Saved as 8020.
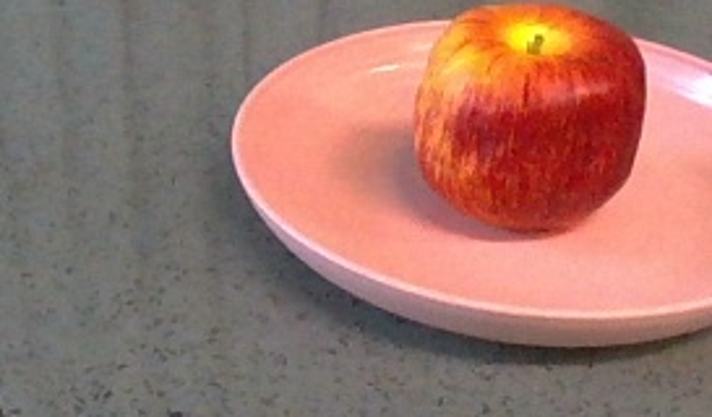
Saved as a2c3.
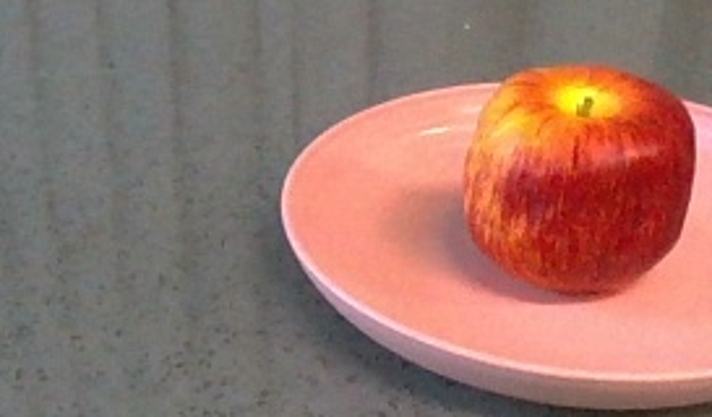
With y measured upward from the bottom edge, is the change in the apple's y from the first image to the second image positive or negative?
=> Negative.
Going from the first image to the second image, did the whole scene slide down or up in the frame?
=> Down.
